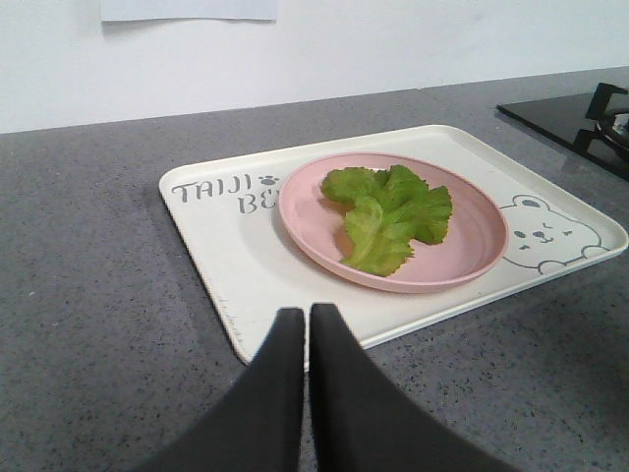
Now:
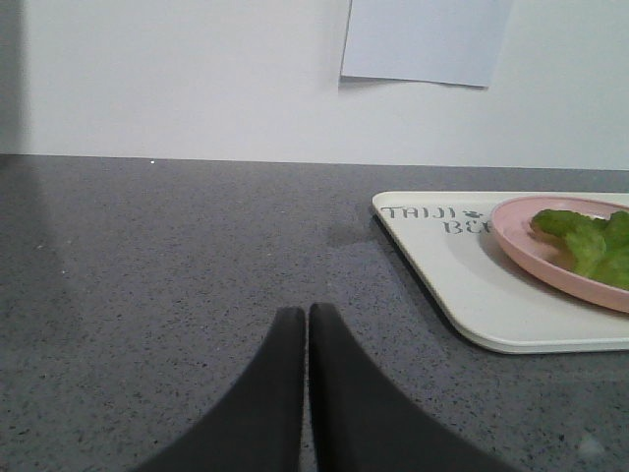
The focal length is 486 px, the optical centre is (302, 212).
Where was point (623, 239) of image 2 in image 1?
[398, 199]
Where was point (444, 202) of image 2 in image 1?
[240, 168]
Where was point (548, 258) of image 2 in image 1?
[334, 230]
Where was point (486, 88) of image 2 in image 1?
[273, 22]
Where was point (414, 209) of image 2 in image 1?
[208, 184]
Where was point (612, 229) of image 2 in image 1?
[390, 187]
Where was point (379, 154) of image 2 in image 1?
[171, 105]
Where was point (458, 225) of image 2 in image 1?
[253, 200]
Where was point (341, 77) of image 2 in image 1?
[103, 22]
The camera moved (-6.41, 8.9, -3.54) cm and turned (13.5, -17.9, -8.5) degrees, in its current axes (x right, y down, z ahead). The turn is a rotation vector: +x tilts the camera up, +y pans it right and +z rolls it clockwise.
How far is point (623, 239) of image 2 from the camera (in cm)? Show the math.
Match in image 1: (398, 199)
Lens distortion: small
With the camera's turn undone = (398, 199) rotated by (-13.5, 17.9, 8.5) degrees = (569, 351)
Shift in y = 351 - 239 = 112 px
Pixels from centre = 351 - 212 = 139 px
Depth = (focal length · move down - pixels from centre · move ahead) / shift = (486 · 8.9 - 139 · (-3.54)) / 112 = (4325.4 - (-492.06)) / 112 = 4817.46 / 112 = 43.0 cm
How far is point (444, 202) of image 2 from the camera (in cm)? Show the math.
Match in image 1: (240, 168)
Lens distortion: small
With the camera's turn undone = (240, 168) rotated by (-13.5, 17.9, 8.5) degrees = (392, 286)
Shift in y = 286 - 202 = 84 px
Pixels from centre = 286 - 212 = 74 px
Depth = (focal length · move down - pixels from centre · move ahead) / shift = (486 · 8.9 - 74 · (-3.54)) / 84 = (4325.4 - (-261.96)) / 84 = 4587.36 / 84 = 54.6 cm
